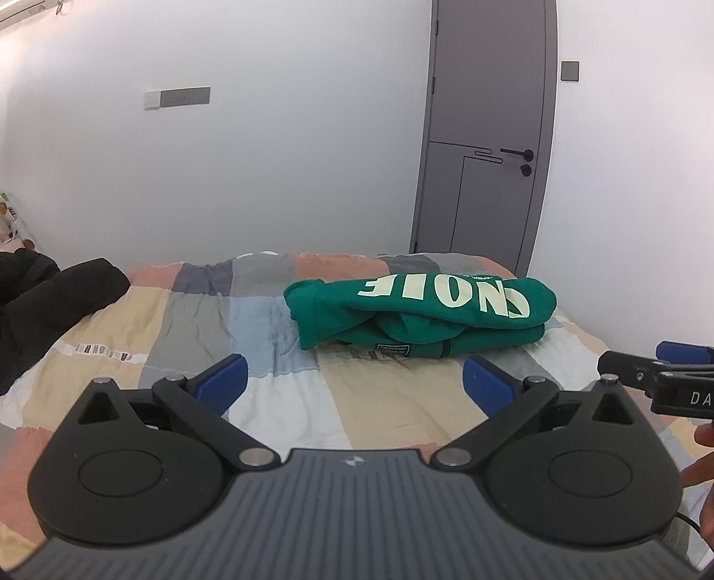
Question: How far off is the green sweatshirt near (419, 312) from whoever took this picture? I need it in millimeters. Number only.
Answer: 526

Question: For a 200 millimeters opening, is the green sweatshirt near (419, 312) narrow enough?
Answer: yep

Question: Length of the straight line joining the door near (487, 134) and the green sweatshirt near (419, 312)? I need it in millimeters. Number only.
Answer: 1260

